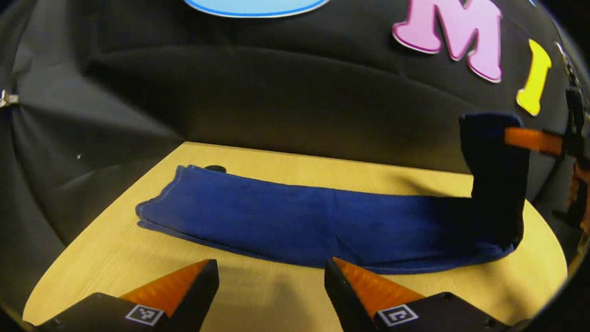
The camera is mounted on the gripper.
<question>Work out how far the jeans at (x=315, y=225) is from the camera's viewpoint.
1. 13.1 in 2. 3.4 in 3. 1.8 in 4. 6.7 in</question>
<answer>1. 13.1 in</answer>
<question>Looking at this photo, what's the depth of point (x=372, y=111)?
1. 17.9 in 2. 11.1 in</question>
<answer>1. 17.9 in</answer>
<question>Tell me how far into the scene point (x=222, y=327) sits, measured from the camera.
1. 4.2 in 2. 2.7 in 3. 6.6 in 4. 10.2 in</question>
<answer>3. 6.6 in</answer>
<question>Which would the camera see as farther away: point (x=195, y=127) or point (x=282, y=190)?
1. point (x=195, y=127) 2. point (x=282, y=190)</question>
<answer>1. point (x=195, y=127)</answer>
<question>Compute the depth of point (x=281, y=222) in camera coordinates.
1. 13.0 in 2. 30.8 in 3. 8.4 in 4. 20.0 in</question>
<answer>1. 13.0 in</answer>
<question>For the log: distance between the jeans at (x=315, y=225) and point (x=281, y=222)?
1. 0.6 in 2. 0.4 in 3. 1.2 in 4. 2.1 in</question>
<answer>4. 2.1 in</answer>
